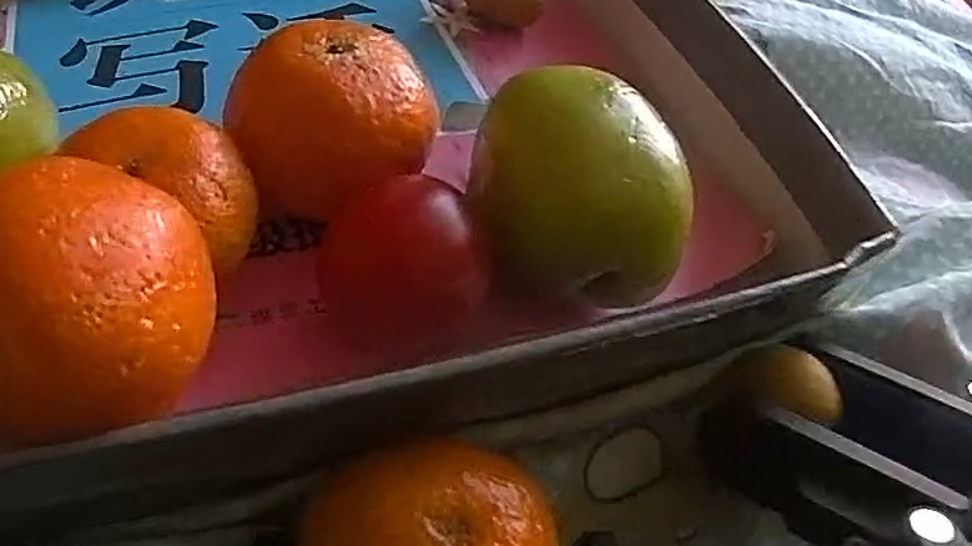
<question>Suppose the tangerine near 70,306 stays put and the big green fruit near 575,176 gets nudged away from it. Seen from the camera, does the big green fruit near 575,176 slide right or left?</question>
<answer>Right</answer>
<question>Putting the big green fruit near 575,176 and the tangerine near 70,306 in a lunchbox without changing their sideways order in the image, on which side does the big green fruit near 575,176 end up: left or right?</question>
<answer>Right</answer>
